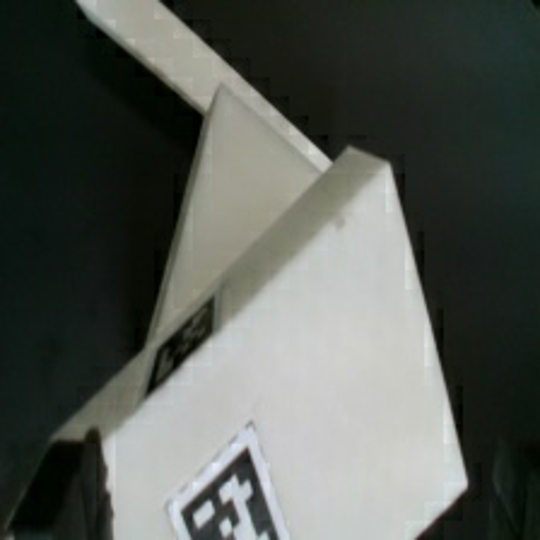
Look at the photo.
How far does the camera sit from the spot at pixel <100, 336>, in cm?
25.3 centimeters
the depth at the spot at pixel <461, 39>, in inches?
11.6 inches
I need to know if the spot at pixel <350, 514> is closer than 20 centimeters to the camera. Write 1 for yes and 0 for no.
1
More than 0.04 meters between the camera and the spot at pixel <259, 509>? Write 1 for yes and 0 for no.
1
